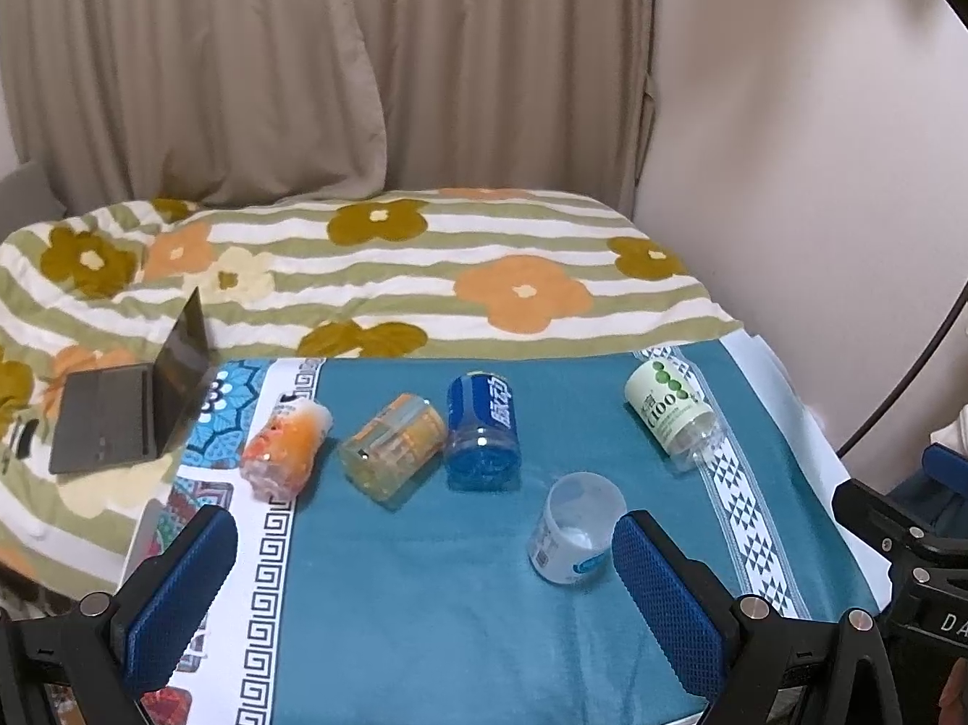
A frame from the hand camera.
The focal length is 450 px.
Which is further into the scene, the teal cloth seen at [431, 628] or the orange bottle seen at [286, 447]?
The orange bottle, by depth.
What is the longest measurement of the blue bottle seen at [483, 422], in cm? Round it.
Looks like 11 cm.
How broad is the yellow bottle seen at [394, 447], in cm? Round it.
6 cm
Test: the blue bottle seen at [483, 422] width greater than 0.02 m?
Yes.
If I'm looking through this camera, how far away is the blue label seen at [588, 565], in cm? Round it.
It's about 29 cm away.
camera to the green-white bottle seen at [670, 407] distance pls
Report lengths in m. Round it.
The camera is 0.38 m from the green-white bottle seen at [670, 407].
